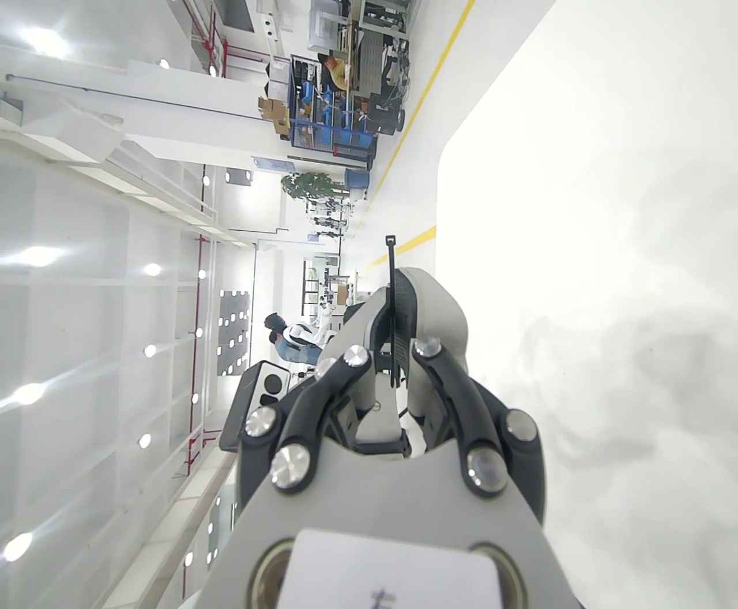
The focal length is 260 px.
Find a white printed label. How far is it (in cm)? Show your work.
Position in the image: (334, 570)
Endpoints: (287, 569), (495, 569)
Size in pixels = 495 - 287 = 208 px
Real size ~ 3.4 cm
Depth = focal length * real size / size in pixels = 260 * 3.4 / 208 = 4.2 cm
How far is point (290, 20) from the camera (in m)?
4.719
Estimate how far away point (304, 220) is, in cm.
679.3
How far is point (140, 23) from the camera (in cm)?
428.3
